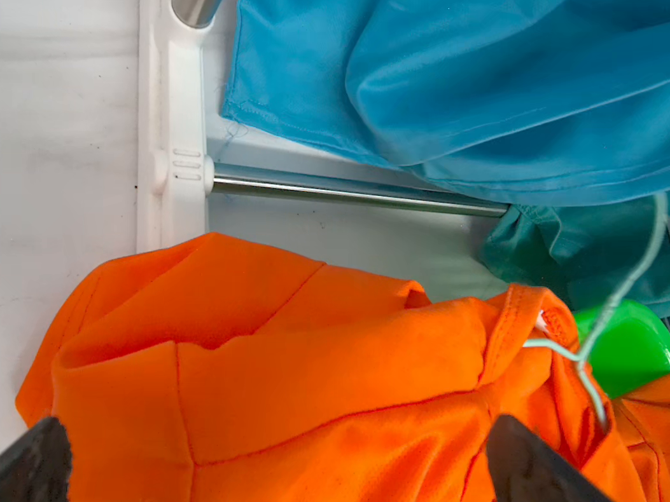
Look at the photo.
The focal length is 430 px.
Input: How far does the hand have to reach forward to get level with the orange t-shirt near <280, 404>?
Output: about 25 millimeters
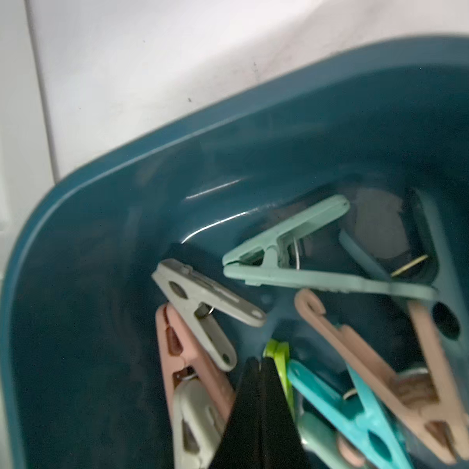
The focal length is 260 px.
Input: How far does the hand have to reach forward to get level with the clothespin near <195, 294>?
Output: about 29 millimeters
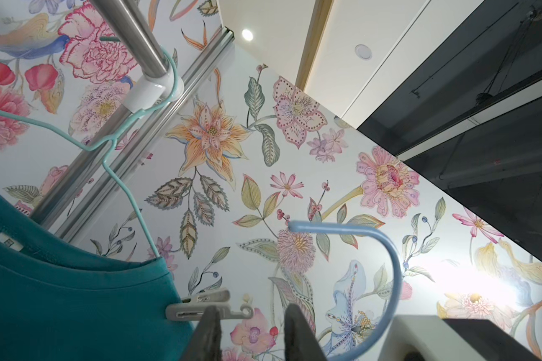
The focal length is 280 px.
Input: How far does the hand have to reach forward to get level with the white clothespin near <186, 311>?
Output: about 103 millimeters
